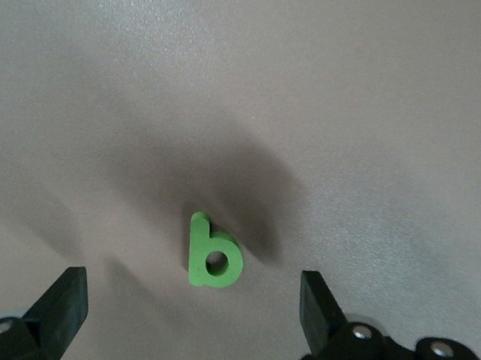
Specify the displacement of the fingertips to the green letter at column 205, row 242, resolved along the gripper's left-right, up-down and forward-back axes.
Estimate: 0.005 meters right, 0.022 meters up and 0.001 meters back.
